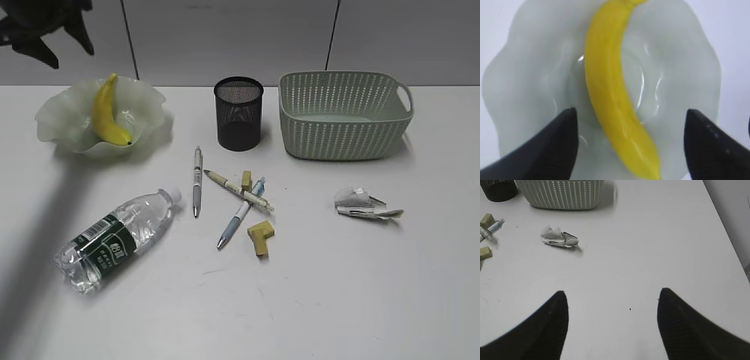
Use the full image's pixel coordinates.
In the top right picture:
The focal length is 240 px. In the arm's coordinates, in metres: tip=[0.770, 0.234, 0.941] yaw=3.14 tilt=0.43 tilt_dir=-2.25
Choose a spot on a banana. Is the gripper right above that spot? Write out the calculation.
Banana: pixel (616, 85)
Spot straight below the gripper: (594, 92)
Gap right in the image ≈ 0.021 m
Gap up in the image ≈ 0.007 m
Image right, in the arm's axes = (cos(yaw), sin(yaw)) = (cos(3.14), sin(3.14)) = (-1.000, 0.002)
Image up, in the arm's axes = (-sin(yaw), cos(yaw)) = (-0.002, -1.000)
Move = gap right * image right + gap up * image up = 0.021 * (-1.000, 0.002) + 0.007 * (-0.002, -1.000) = (-0.021, -0.007) m
Target = tip + move = (0.770, 0.234) + (-0.021, -0.007) = (0.749, 0.227) m
Distance to move = sqrt((-0.021)^2 + (-0.007)^2) = 0.022 m
Lined up (within 0.02 m)? 0.022 >= 0.02, so no
